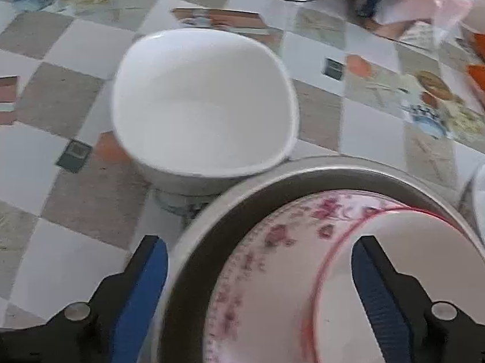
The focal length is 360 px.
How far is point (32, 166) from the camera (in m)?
0.22
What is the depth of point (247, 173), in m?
0.19
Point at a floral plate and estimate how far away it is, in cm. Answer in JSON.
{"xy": [258, 332], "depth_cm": 17.8}
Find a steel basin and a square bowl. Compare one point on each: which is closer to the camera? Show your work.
Steel basin: at (177, 274), depth ≈ 15.4 cm
Square bowl: at (200, 119), depth ≈ 26.9 cm
Comparison: 15.4 < 26.9
Answer: steel basin
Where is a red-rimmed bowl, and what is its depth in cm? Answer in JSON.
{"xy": [353, 341], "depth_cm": 18.8}
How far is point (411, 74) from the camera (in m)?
0.37
